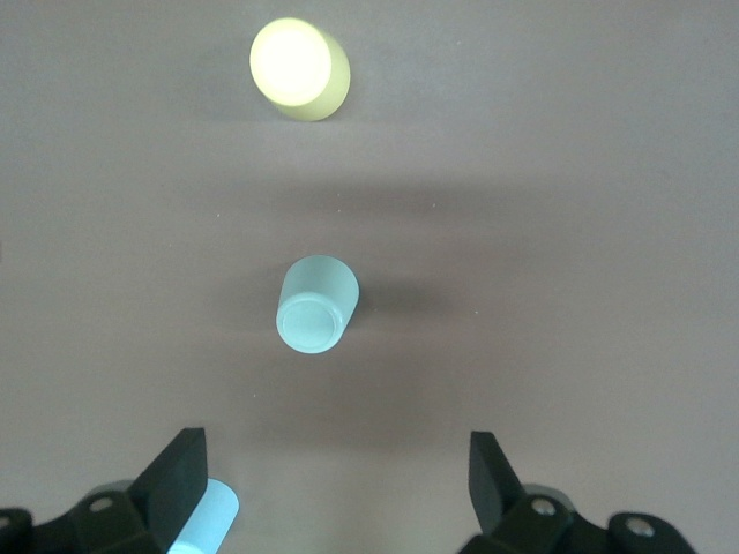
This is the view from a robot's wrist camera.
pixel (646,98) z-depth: 38.7 centimeters.
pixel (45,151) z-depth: 40.8 centimeters.
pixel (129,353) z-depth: 47.5 centimeters.
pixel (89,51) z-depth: 38.0 centimeters.
